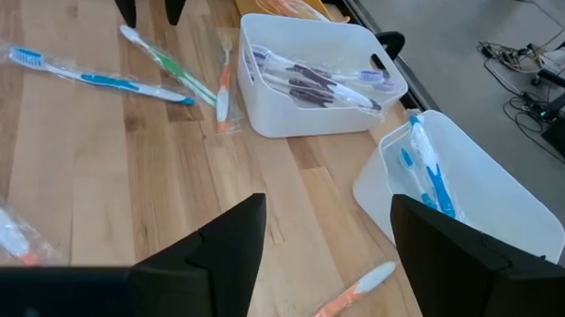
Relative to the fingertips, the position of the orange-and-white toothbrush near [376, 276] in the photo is lower.
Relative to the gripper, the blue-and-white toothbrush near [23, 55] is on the left.
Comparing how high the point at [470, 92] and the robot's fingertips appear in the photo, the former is higher.
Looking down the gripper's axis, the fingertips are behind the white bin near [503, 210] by 21.6 centimetres.
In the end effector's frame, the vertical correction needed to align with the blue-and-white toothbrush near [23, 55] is 4.1 centimetres up.
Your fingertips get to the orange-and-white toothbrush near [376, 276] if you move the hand 6.6 centimetres right, 16.8 centimetres down and 14.9 centimetres forward.
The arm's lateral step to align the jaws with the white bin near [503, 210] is 22.8 centimetres right.
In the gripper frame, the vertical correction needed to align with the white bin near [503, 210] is 13.2 centimetres down.
